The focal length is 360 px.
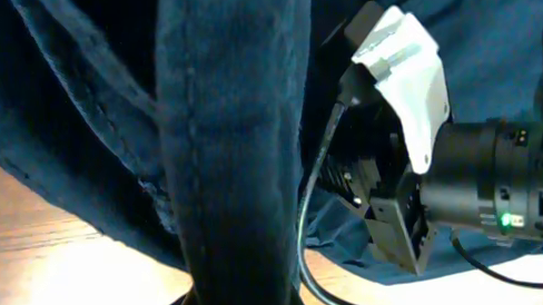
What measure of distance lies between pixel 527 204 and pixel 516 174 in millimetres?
14

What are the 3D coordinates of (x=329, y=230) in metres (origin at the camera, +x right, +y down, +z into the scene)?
(0.046, 0.062, 0.293)

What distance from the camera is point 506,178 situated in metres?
0.168

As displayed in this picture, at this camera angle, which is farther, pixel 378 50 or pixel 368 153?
pixel 368 153

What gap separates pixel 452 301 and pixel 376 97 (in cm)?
24.9

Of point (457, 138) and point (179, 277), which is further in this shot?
point (179, 277)

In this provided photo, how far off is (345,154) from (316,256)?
13.5 centimetres

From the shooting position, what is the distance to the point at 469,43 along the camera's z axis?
0.262 meters

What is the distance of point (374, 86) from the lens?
6.80 inches

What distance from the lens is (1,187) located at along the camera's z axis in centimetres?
28.1

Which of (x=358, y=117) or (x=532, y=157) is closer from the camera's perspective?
(x=532, y=157)

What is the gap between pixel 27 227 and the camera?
0.961 ft

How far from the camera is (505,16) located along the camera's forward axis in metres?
0.258

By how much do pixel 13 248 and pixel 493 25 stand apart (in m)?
0.417

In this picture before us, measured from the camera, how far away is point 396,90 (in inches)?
6.65

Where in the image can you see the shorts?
(223, 166)

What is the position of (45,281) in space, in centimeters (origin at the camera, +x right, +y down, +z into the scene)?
(-20.1, 11.4, 30.8)

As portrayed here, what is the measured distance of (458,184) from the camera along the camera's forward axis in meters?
0.180
